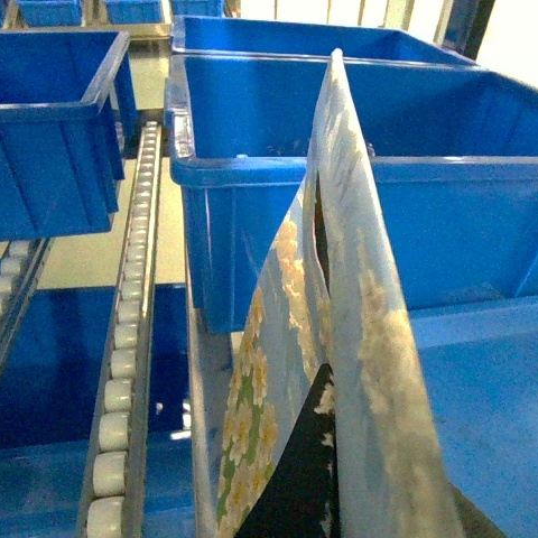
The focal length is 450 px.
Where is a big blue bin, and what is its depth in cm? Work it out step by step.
Location: (229, 36)
Edge pixels: (171, 34), (433, 45)
Size in the image = √((433 - 171)² + (45 - 34)²) = 262 px
Physical size ≈ 45.9 cm
Depth = focal length × physical size / size in the image = 450 × 45.9 / 262 = 78.8 cm
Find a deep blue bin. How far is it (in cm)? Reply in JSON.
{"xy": [532, 215], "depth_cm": 39.7}
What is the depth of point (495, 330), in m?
0.45
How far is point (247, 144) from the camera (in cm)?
62.7
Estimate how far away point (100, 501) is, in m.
0.31
